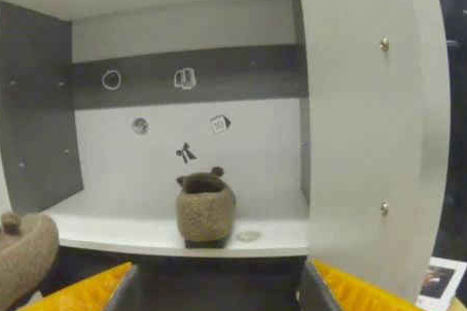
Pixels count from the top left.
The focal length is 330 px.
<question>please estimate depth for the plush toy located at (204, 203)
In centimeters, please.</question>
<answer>40.7 centimeters</answer>
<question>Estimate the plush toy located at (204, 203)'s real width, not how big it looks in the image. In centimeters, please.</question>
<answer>7.8 centimeters</answer>
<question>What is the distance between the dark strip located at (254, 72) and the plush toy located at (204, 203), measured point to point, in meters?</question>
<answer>0.351 meters</answer>
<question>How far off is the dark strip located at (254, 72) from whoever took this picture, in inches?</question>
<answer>25.3 inches</answer>
